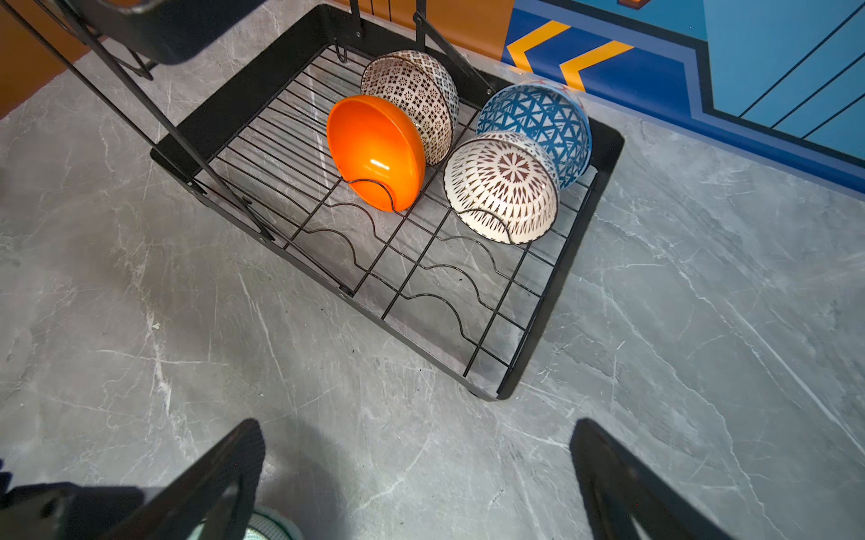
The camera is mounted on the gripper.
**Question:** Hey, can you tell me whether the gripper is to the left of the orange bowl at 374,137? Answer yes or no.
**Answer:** No.

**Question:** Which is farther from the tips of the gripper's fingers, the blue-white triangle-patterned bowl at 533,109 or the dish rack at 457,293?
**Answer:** The blue-white triangle-patterned bowl.

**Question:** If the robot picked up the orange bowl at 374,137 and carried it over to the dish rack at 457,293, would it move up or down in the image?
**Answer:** Down.

